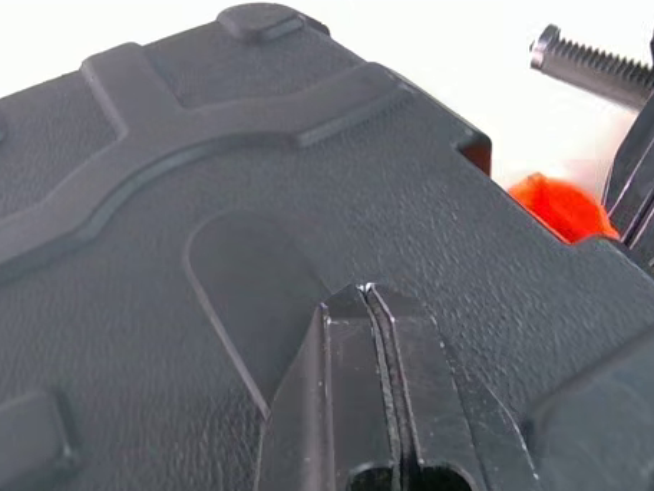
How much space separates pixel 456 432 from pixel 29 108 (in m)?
0.153

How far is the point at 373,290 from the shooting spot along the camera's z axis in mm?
104

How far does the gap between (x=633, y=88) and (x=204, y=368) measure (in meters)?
0.149

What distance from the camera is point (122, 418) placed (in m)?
0.096

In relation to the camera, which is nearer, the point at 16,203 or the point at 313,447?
the point at 313,447

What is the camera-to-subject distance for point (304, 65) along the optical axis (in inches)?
6.34

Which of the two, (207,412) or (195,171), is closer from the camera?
(207,412)

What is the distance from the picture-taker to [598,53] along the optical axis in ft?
0.571

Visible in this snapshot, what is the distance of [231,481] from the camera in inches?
3.42

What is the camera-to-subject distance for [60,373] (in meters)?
0.103

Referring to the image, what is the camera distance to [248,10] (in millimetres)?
178

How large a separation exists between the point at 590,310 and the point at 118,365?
0.287 ft

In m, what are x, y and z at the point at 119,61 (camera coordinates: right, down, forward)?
(-0.061, -0.054, 0.169)

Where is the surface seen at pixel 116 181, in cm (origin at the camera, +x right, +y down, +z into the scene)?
(-4.8, -1.5, 13.0)

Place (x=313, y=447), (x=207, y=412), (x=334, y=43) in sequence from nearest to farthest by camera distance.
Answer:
(x=313, y=447) → (x=207, y=412) → (x=334, y=43)

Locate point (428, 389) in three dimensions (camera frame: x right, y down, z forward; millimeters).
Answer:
(12, 18, 69)

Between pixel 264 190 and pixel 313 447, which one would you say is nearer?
pixel 313 447

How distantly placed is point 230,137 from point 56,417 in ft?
0.244

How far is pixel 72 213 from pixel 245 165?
4.0 centimetres

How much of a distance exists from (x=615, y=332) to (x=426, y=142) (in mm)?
61

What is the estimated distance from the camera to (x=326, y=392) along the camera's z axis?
6.8 cm

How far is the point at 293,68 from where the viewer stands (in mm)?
160

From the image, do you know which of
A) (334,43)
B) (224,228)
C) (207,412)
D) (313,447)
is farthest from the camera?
(334,43)
